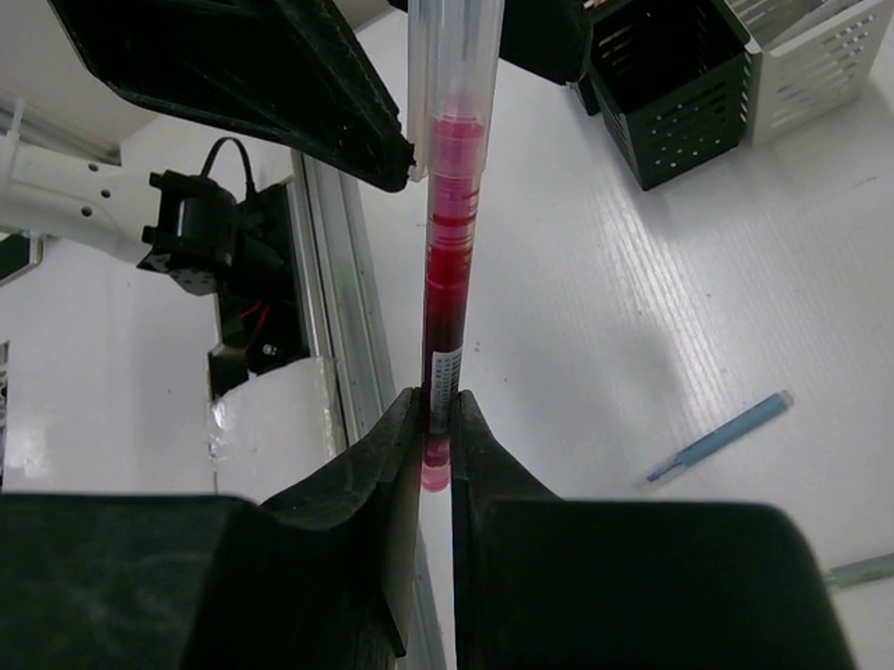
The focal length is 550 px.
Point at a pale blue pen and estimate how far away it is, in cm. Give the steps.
Position in the image: (777, 404)
Edges: (641, 486), (791, 395)
Apparent size = sqrt((791 - 641)^2 + (486 - 395)^2) = 175 px
Actual size: about 11.5 cm
Distance from the camera = focal length * actual size / apparent size = 550 * 11.5 / 175 = 36.1 cm
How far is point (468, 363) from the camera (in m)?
0.458
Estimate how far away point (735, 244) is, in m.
0.391
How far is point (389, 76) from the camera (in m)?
0.570
